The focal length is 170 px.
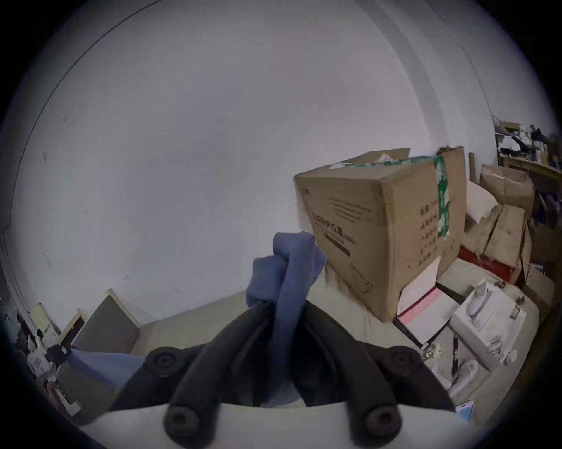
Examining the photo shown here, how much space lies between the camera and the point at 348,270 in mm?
642

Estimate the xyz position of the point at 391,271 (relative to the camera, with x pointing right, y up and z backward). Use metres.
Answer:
(0.286, -0.120, -0.359)

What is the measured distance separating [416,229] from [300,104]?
2.666 feet

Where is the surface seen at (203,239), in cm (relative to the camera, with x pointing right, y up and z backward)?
(-41.8, -8.1, -83.2)

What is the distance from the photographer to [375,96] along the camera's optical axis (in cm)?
79.0

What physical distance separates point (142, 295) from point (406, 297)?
144.7 cm

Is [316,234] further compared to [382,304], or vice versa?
[316,234]

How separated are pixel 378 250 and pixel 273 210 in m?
0.595

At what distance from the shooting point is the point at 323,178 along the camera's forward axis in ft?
1.767

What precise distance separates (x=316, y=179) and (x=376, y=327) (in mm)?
586

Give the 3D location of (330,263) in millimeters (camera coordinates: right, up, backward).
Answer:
(269, -214, -871)

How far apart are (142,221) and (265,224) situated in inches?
27.92

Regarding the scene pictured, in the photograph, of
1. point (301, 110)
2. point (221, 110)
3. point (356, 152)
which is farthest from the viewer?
point (356, 152)

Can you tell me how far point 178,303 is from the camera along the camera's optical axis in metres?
0.886

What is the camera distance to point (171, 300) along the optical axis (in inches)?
34.21

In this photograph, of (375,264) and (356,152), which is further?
(356,152)

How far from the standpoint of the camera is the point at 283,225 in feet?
3.001

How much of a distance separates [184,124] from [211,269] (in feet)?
2.660

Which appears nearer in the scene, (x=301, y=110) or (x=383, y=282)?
(x=383, y=282)

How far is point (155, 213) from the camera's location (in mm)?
732

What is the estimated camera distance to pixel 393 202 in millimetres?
298

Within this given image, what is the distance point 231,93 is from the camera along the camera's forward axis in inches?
25.70

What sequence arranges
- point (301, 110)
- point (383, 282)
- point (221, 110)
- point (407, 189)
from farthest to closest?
1. point (301, 110)
2. point (221, 110)
3. point (383, 282)
4. point (407, 189)
